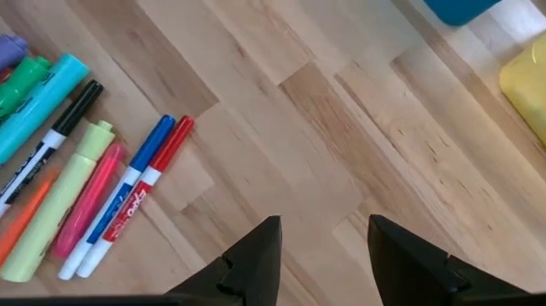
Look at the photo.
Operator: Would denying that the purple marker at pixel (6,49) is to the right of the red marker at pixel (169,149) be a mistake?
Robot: No.
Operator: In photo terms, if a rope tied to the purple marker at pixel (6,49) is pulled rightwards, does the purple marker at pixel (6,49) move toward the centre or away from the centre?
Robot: Toward the centre.
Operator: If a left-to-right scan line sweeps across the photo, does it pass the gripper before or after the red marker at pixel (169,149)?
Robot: After.
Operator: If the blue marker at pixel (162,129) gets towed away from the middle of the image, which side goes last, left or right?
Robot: Right.
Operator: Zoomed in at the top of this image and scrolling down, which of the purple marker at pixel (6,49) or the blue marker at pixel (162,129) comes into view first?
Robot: The purple marker.
